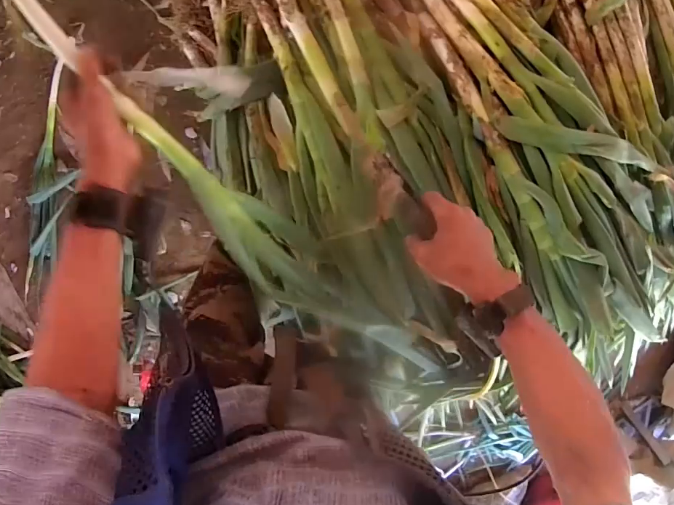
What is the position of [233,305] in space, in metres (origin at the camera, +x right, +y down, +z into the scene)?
(-0.171, 0.090, 0.729)

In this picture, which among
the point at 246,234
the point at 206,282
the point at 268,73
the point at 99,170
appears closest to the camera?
the point at 99,170

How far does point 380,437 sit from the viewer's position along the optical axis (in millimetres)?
359

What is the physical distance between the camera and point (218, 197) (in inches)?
19.97

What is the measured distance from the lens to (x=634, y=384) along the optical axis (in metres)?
1.745

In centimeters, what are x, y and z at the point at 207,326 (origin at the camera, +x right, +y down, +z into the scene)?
(-19.8, 11.7, 66.4)

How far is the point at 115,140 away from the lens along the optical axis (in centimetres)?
36.6

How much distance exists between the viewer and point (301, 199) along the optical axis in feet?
2.128

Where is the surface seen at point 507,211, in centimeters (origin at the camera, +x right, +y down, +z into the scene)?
(23.3, -5.3, 58.1)

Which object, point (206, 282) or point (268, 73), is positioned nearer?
point (268, 73)

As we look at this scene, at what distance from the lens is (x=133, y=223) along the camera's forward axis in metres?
0.387

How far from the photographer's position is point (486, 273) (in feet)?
1.481

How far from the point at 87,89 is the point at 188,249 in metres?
0.927

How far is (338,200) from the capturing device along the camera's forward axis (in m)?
0.629

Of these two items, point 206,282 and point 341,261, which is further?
point 206,282

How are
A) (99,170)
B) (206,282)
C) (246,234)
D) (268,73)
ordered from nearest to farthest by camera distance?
1. (99,170)
2. (246,234)
3. (268,73)
4. (206,282)

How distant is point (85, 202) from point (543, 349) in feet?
1.432

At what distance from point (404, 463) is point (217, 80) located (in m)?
0.424

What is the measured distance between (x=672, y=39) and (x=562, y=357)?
715mm

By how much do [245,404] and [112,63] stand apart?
100.2cm

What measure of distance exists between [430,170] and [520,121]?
0.142 metres

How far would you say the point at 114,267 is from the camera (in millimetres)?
369
